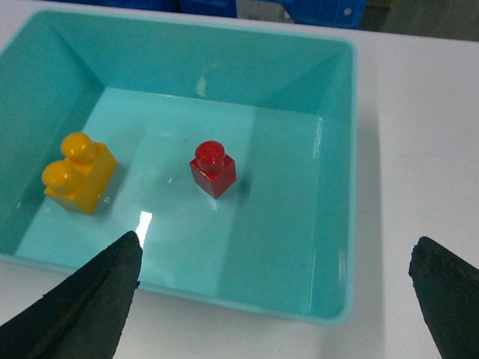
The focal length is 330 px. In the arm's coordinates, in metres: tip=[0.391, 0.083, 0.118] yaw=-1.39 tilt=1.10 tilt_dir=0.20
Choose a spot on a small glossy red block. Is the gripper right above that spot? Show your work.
Small glossy red block: pixel (213, 169)
Where the gripper would land: (264, 307)
Error right in the picture ≈ -0.042 m
Error up in the picture ≈ 0.120 m
Picture right, in the arm's axes = (cos(yaw), sin(yaw)) = (cos(-1.39), sin(-1.39)) = (0.180, -0.984)
Picture up, in the arm's axes = (-sin(yaw), cos(yaw)) = (0.984, 0.180)
Move = error right · picture right + error up · picture up = -0.042 · (0.180, -0.984) + 0.120 · (0.984, 0.180) = (0.111, 0.063) m
Target = tip + move = (0.391, 0.083) + (0.111, 0.063) = (0.502, 0.146) m
Length of the move = √(0.111² + 0.063²) = 0.128 m
Lined up (within 0.02 m)? 0.128 ≥ 0.02, so no
